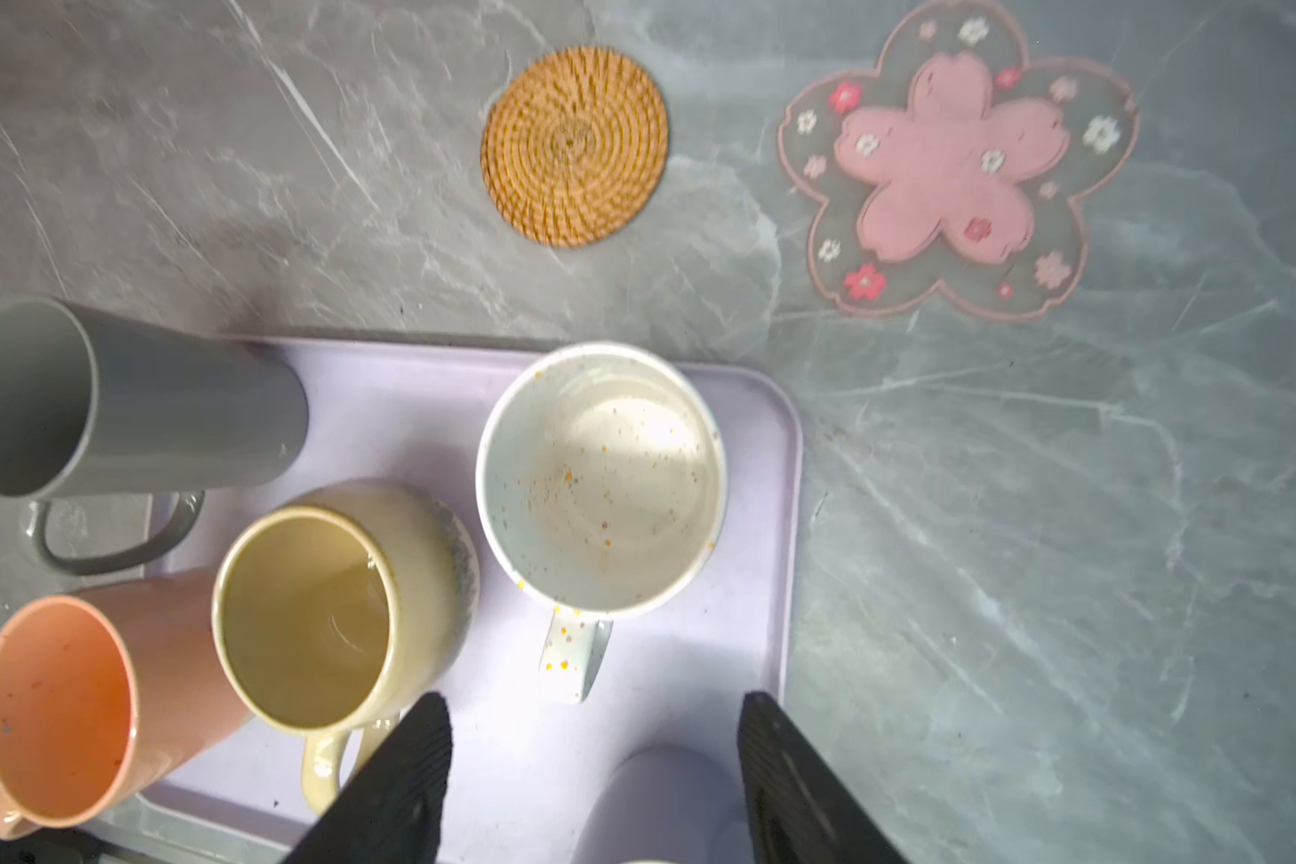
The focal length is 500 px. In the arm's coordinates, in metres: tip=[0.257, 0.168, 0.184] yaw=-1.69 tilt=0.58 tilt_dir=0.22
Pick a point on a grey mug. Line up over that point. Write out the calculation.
Grey mug: at (99, 402)
Going straight down, the gripper lands at: (644, 618)
Error right in the image ≈ -0.211 m
Error up in the image ≈ 0.068 m
Image right, in the arm's axes = (cos(yaw), sin(yaw)) = (cos(-1.69), sin(-1.69)) = (-0.119, -0.993)
Image up, in the arm's axes = (-sin(yaw), cos(yaw)) = (0.993, -0.119)
Move = error right × image right + error up × image up = -0.211 × (-0.119, -0.993) + 0.068 × (0.993, -0.119) = (0.093, 0.201) m
New position = tip + move = (0.257, 0.168) + (0.093, 0.201) = (0.350, 0.369) m
Distance to move = √(0.093² + 0.201²) = 0.221 m
Lined up before moving (within 0.02 m)? 0.221 ≥ 0.02, so no
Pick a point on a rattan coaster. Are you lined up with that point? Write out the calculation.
Rattan coaster: at (577, 129)
Going straight down, the gripper lands at: (644, 618)
Error right in the image ≈ -0.049 m
Error up in the image ≈ 0.226 m
Image right, in the arm's axes = (cos(yaw), sin(yaw)) = (cos(-1.69), sin(-1.69)) = (-0.119, -0.993)
Image up, in the arm's axes = (-sin(yaw), cos(yaw)) = (0.993, -0.119)
Move = error right × image right + error up × image up = -0.049 × (-0.119, -0.993) + 0.226 × (0.993, -0.119) = (0.230, 0.022) m
New position = tip + move = (0.257, 0.168) + (0.230, 0.022) = (0.487, 0.190) m
Distance to move = √(0.230² + 0.022²) = 0.231 m
Lined up (within 0.02 m)? 0.231 ≥ 0.02, so no
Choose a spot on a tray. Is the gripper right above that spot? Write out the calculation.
Tray: at (403, 402)
Going straight down, the gripper lands at: (644, 618)
Error right in the image ≈ -0.154 m
Error up in the image ≈ 0.083 m
Image right, in the arm's axes = (cos(yaw), sin(yaw)) = (cos(-1.69), sin(-1.69)) = (-0.119, -0.993)
Image up, in the arm's axes = (-sin(yaw), cos(yaw)) = (0.993, -0.119)
Move = error right × image right + error up × image up = -0.154 × (-0.119, -0.993) + 0.083 × (0.993, -0.119) = (0.101, 0.143) m
New position = tip + move = (0.257, 0.168) + (0.101, 0.143) = (0.358, 0.311) m
Distance to move = √(0.101² + 0.143²) = 0.175 m
Lined up (within 0.02 m)? 0.175 ≥ 0.02, so no
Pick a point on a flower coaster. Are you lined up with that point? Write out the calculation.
Flower coaster: at (950, 151)
Going straight down, the gripper lands at: (644, 618)
Error right in the image ≈ 0.140 m
Error up in the image ≈ 0.195 m
Image right, in the arm's axes = (cos(yaw), sin(yaw)) = (cos(-1.69), sin(-1.69)) = (-0.119, -0.993)
Image up, in the arm's axes = (-sin(yaw), cos(yaw)) = (0.993, -0.119)
Move = error right × image right + error up × image up = 0.140 × (-0.119, -0.993) + 0.195 × (0.993, -0.119) = (0.177, -0.162) m
New position = tip + move = (0.257, 0.168) + (0.177, -0.162) = (0.434, 0.006) m
Distance to move = √(0.177² + (-0.162)²) = 0.240 m
Lined up (within 0.02 m)? 0.240 ≥ 0.02, so no
